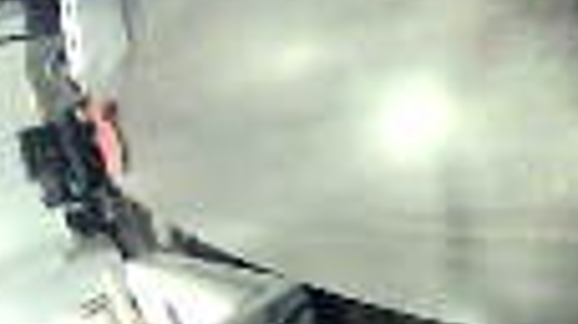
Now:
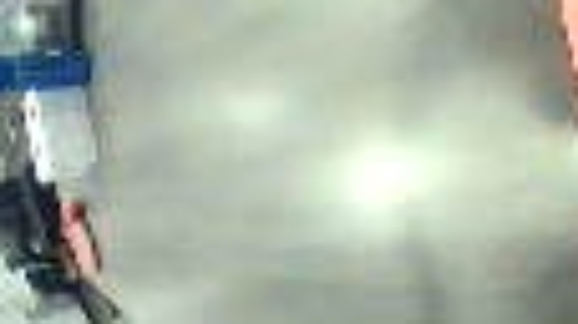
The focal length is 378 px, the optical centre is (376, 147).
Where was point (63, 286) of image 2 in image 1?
[100, 225]
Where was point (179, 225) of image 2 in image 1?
[200, 89]
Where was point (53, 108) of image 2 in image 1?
[88, 4]
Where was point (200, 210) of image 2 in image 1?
[219, 66]
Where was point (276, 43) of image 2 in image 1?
out of view
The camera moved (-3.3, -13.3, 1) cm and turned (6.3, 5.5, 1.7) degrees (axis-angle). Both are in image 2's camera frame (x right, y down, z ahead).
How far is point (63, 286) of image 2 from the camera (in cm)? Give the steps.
In image 1: (100, 225)
Lens distortion: too large to triangulate
Estimated depth ≈ 327.1 cm
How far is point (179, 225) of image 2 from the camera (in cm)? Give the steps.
In image 1: (200, 89)
Lens distortion: too large to triangulate
Estimated depth ≈ 50.4 cm
